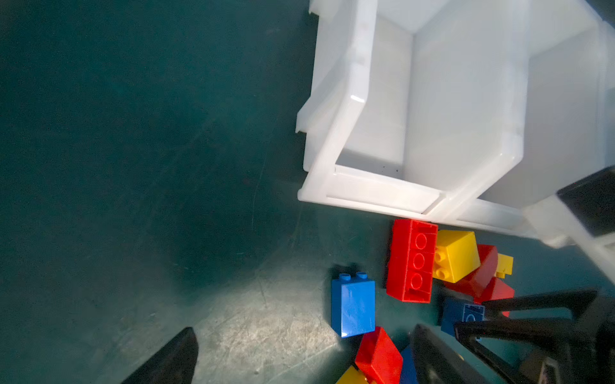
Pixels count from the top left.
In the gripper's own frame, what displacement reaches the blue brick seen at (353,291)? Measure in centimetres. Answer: In the end effector's own frame, reaching the blue brick seen at (353,291) takes a move of 3.9 centimeters to the right, 4.2 centimeters down and 6.0 centimeters forward.
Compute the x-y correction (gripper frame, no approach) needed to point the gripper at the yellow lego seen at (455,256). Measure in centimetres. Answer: You'd move 13.7 centimeters to the right and 3.6 centimeters down.
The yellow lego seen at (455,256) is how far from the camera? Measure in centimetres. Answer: 19.2 centimeters, roughly.
